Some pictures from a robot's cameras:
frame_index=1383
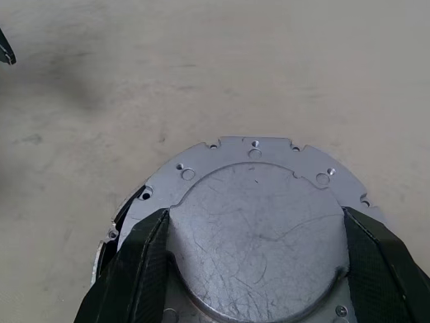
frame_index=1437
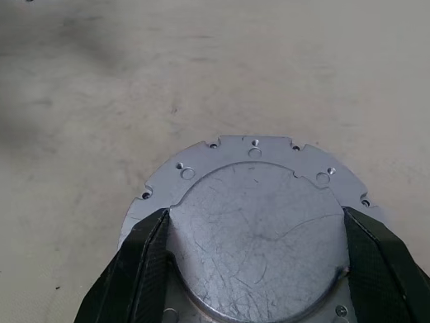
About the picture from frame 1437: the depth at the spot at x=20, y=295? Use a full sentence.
In camera coordinates, the spot at x=20, y=295 has a depth of 119 mm.
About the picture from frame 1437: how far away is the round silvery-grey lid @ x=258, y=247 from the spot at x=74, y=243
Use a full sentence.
The 3D distance between the spot at x=74, y=243 and the round silvery-grey lid @ x=258, y=247 comes to 78 mm.
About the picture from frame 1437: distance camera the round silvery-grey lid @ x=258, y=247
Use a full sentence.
The camera is separated from the round silvery-grey lid @ x=258, y=247 by 95 mm.
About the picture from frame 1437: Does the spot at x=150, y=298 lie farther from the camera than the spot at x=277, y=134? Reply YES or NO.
NO
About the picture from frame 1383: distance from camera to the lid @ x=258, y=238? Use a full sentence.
The range from the camera to the lid @ x=258, y=238 is 97 mm.
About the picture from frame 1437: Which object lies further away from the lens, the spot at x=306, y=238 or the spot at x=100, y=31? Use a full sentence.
Between the spot at x=306, y=238 and the spot at x=100, y=31, the greater distance from the camera belongs to the spot at x=100, y=31.
